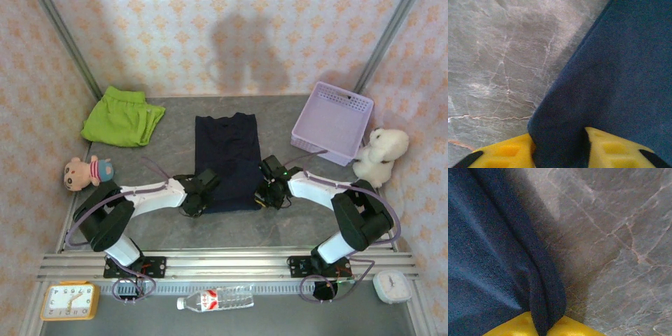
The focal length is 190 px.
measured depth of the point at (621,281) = 76 millimeters.
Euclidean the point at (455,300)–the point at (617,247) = 88 millimeters.
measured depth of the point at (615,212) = 65 millimeters.
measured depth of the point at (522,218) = 72 millimeters.
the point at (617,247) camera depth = 70 millimeters.
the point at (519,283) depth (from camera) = 82 millimeters.
